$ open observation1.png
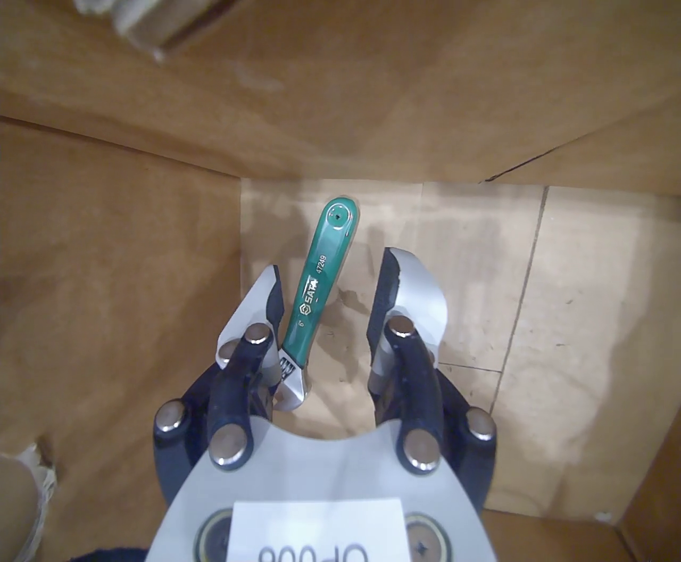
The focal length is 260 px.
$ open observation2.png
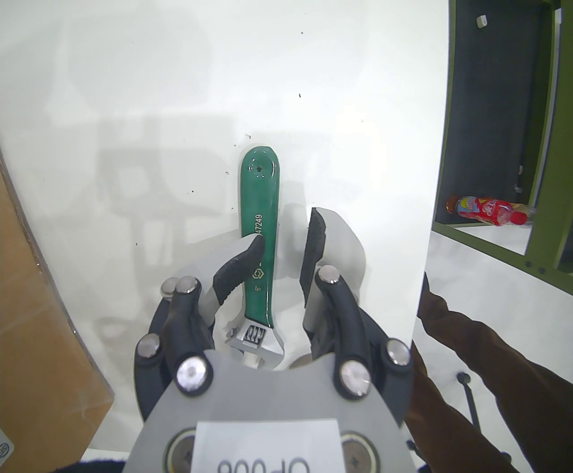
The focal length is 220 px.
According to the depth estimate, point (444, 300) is 28.8 in from the camera.
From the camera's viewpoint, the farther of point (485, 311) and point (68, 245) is point (485, 311).
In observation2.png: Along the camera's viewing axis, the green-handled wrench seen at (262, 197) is 4.5 in out.
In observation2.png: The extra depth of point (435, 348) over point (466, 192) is 13.3 in.
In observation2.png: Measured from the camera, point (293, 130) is 4.4 in away.
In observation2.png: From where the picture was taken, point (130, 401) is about 6.9 in away.
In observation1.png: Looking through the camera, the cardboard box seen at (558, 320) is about 5.2 in away.
